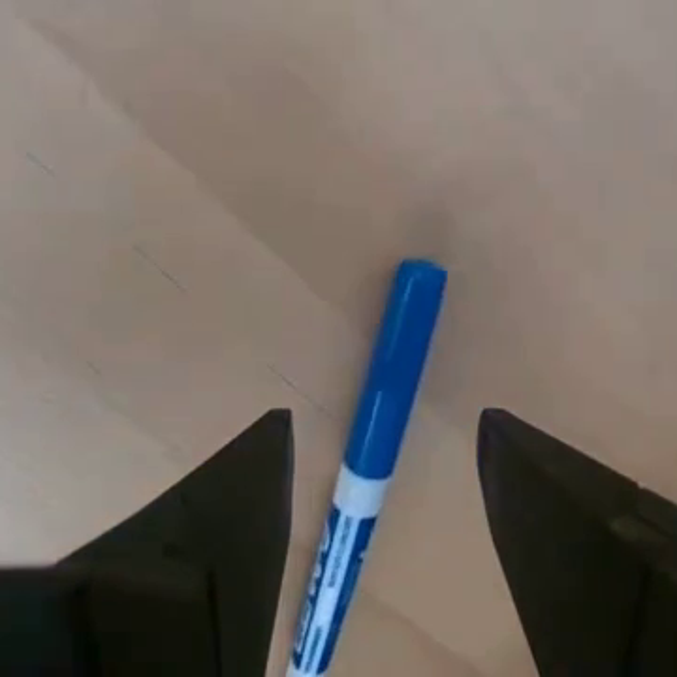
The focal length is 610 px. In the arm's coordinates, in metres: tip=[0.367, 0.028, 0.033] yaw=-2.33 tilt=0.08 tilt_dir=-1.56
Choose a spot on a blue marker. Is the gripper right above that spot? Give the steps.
Blue marker: at (380, 407)
Spot straight below the gripper: (388, 411)
Offset right in the image ≈ -0.001 m
Offset up in the image ≈ 0.001 m
Image right, in the arm's axes = (cos(yaw), sin(yaw)) = (cos(-2.33), sin(-2.33)) = (-0.688, -0.725)
Image up, in the arm's axes = (-sin(yaw), cos(yaw)) = (0.725, -0.688)
Move = offset right × image right + offset up × image up = -0.001 × (-0.688, -0.725) + 0.001 × (0.725, -0.688) = (0.001, 0.000) m
New position = tip + move = (0.367, 0.028) + (0.001, 0.000) = (0.368, 0.028) m
Length of the move = √(0.001² + 0.000²) = 0.001 m
Lined up (within 0.02 m)? 0.001 < 0.02, so yes
